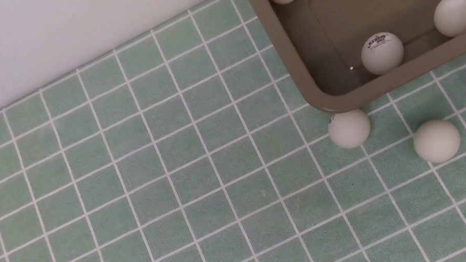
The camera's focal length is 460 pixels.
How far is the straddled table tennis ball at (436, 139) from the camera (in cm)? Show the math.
Physical span ≈ 3.9 cm
Opposite edges: (436, 119), (436, 162)
Span in the image = 162 - 119 = 43 px
Depth = focal length · physical span / span in the image = 460 · 3.9 / 43 = 41.7 cm
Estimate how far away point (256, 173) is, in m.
0.475
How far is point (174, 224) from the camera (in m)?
0.475
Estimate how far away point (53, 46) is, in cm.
49.8
